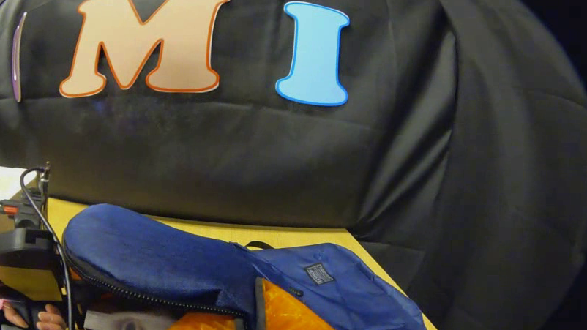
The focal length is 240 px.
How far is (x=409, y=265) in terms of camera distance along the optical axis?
75.6cm

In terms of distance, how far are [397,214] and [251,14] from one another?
29.90 inches

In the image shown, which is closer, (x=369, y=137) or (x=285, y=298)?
(x=285, y=298)

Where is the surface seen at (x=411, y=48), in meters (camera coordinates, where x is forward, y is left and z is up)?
(0.606, -0.400, 0.428)

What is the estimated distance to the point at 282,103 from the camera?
0.52 meters

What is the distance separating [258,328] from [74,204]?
71.5 centimetres

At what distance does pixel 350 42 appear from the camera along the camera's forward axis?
1.774ft

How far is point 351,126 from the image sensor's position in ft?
1.92

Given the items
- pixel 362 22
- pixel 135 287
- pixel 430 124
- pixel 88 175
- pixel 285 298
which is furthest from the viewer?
pixel 430 124

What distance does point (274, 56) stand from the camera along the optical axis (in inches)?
19.41

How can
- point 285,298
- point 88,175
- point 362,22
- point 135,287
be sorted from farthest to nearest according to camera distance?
1. point 362,22
2. point 88,175
3. point 285,298
4. point 135,287

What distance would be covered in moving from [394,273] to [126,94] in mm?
1051

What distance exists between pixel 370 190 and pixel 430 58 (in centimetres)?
56.9

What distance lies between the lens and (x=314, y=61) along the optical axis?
52.2cm

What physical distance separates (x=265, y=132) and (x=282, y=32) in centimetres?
28.7

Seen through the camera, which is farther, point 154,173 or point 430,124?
point 430,124

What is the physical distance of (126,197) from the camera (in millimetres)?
485

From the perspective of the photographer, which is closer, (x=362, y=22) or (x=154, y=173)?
(x=154, y=173)

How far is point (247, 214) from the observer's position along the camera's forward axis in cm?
57.3

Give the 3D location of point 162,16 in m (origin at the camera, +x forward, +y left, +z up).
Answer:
(0.353, 0.260, 0.380)

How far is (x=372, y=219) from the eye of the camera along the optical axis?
2.181ft

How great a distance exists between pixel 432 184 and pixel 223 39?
787 millimetres

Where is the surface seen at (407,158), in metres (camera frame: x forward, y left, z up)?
(0.650, -0.344, 0.028)
